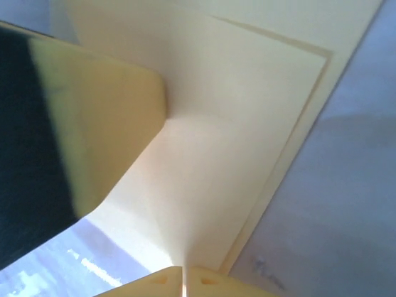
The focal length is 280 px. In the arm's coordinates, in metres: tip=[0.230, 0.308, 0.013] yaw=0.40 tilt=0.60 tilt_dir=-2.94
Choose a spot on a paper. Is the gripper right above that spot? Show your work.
Paper: at (240, 128)
Going straight down, the gripper lands at: (194, 269)
Gap right in the picture ≈ 0.014 m
Gap up in the picture ≈ 0.052 m
Picture right, in the arm's axes = (cos(yaw), sin(yaw)) = (cos(0.40), sin(0.40)) = (0.921, 0.389)
Picture up, in the arm's axes = (-sin(yaw), cos(yaw)) = (-0.389, 0.921)
Move = gap right × picture right + gap up × picture up = 0.014 × (0.921, 0.389) + 0.052 × (-0.389, 0.921) = (-0.007, 0.053) m
Target = tip + move = (0.230, 0.308) + (-0.007, 0.053) = (0.223, 0.361) m
Distance to move = √((-0.007)² + 0.053²) = 0.053 m
Lined up (within 0.02 m)? 0.053 ≥ 0.02, so no
